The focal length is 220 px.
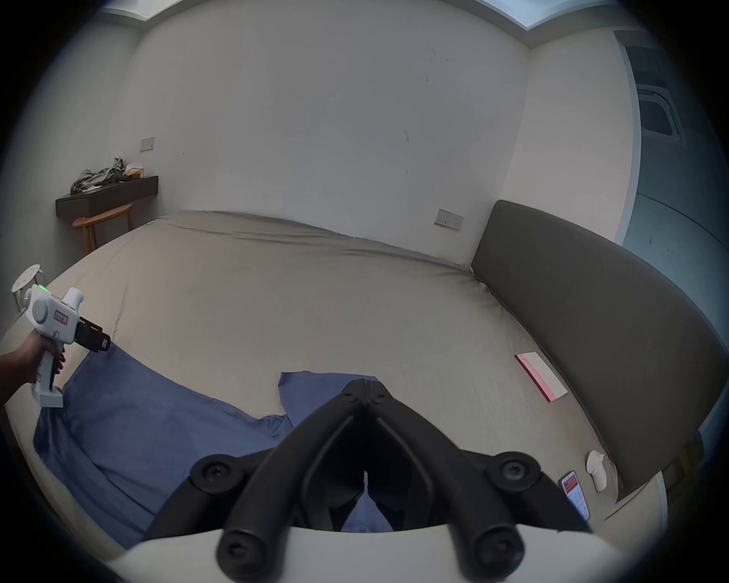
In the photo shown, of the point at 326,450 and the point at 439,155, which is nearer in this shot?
the point at 326,450

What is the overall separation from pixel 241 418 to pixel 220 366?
0.381 ft

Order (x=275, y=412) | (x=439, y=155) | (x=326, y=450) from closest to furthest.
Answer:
(x=326, y=450)
(x=275, y=412)
(x=439, y=155)

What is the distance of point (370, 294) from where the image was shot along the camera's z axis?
2.305 ft

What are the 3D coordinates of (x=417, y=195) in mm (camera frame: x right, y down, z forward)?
(303, -554, 1134)

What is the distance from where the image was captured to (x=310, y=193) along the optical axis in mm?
1106

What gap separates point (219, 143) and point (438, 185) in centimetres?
133.0

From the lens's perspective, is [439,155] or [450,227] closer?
[439,155]

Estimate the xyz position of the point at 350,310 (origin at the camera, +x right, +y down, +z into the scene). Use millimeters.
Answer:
(-37, 51, 598)

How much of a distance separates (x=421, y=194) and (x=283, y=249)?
2.675 ft

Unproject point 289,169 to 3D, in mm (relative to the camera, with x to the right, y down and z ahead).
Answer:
(-412, -681, 1027)

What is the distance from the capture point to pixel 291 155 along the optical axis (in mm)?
989

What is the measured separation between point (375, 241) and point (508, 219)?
2.566 feet

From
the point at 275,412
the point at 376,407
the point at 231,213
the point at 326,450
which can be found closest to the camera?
the point at 326,450

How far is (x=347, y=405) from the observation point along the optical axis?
86 mm

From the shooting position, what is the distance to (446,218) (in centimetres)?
120.4

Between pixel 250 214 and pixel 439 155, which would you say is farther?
pixel 250 214

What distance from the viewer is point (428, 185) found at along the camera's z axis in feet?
3.617

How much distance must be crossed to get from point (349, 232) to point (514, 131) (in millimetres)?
1277

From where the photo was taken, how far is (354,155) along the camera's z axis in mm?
1012

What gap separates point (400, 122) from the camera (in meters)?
0.920

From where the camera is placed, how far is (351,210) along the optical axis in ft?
3.832

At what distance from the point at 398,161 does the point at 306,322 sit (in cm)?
99.8
